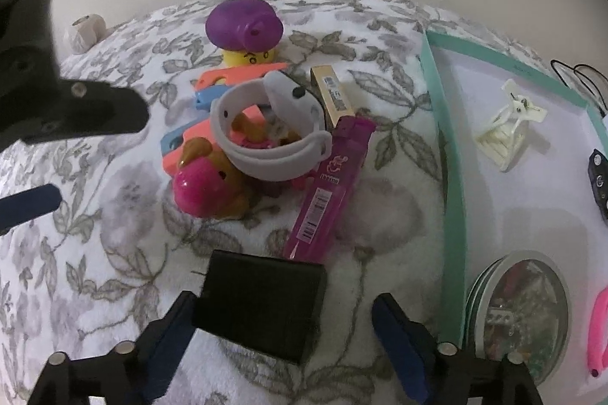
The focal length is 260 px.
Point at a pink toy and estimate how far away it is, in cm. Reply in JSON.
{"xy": [201, 192], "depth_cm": 12.4}
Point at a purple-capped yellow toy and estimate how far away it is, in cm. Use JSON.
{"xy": [245, 29], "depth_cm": 15.0}
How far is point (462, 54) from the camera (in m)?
0.160
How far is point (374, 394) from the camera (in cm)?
10.1
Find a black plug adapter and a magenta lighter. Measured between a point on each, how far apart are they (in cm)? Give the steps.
Black plug adapter: pixel (260, 306), depth ≈ 10.2 cm
Magenta lighter: pixel (329, 187), depth ≈ 12.3 cm
Gap in the image plane ≈ 5.9 cm
Depth gap = 12.3 - 10.2 = 2.1 cm
Total distance = sqrt(gap in the image plane^2 + depth gap^2) = sqrt(5.9^2 + 2.1^2) = 6.3 cm
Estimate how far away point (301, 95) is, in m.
0.102
